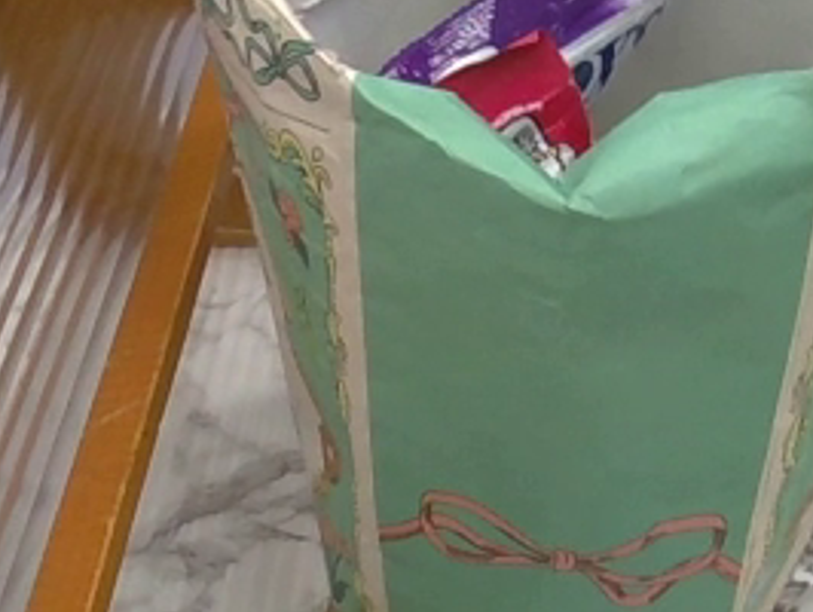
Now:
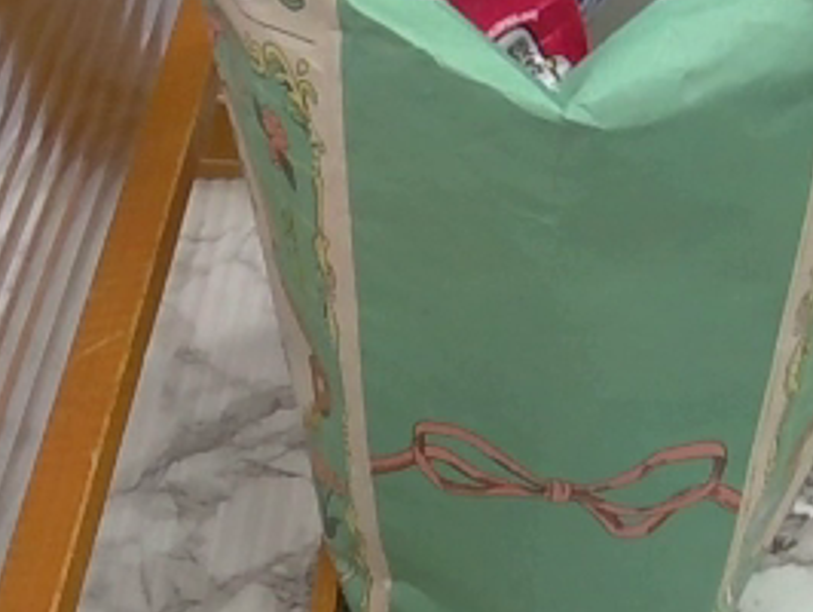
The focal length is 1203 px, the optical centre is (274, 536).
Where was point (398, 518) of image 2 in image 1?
[405, 584]
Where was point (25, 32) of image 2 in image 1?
[48, 107]
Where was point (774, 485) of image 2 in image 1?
[773, 555]
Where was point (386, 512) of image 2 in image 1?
[393, 578]
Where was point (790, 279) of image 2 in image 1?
[786, 360]
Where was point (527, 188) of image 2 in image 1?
[532, 272]
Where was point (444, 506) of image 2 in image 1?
[451, 573]
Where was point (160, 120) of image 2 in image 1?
[177, 196]
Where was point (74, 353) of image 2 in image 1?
[92, 421]
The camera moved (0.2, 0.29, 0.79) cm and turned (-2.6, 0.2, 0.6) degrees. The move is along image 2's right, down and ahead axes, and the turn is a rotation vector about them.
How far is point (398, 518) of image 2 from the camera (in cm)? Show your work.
Match in image 1: (405, 584)
Lens distortion: small
Without the rotation = (405, 584) rotated by (2.6, -0.2, -0.6) degrees = (401, 528)
Disparity in y = 528 - 518 = 10 px
Pixels from centre = 528 - 536 = -8 px
Depth = (focal length * move down - pixels from centre * move ahead) / disparity = (1203 * 0.29 - (-8) * 0.79) / 10 = (348.87 - (-6.32)) / 10 = 355.19 / 10 = 35.5 cm
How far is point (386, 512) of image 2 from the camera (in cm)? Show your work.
Match in image 1: (393, 578)
Lens distortion: small
Without the rotation = (393, 578) rotated by (2.6, -0.2, -0.6) degrees = (389, 522)
Disparity in y = 522 - 512 = 10 px
Pixels from centre = 522 - 536 = -14 px
Depth = (focal length * move down - pixels from centre * move ahead) / disparity = (1203 * 0.29 - (-14) * 0.79) / 10 = (348.87 - (-11.06)) / 10 = 359.93 / 10 = 36.0 cm
